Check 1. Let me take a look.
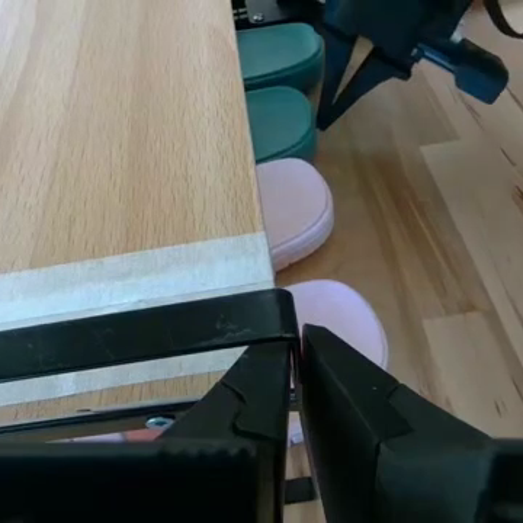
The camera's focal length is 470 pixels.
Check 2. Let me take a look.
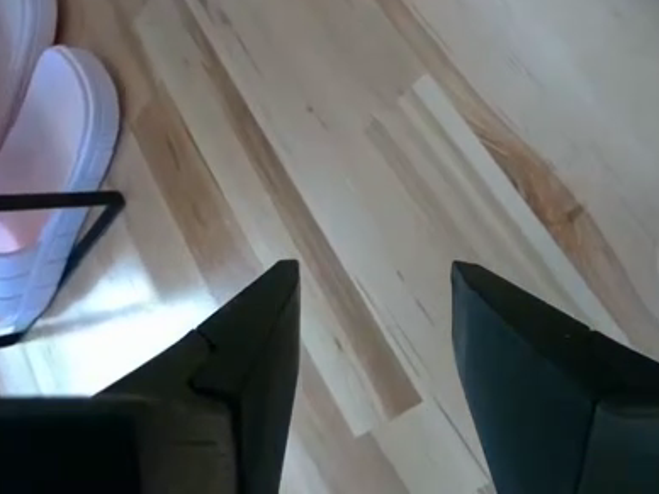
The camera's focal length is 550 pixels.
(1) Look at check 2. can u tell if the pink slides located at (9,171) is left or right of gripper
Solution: left
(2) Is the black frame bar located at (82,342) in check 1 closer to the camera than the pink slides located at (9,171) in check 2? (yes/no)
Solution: Yes.
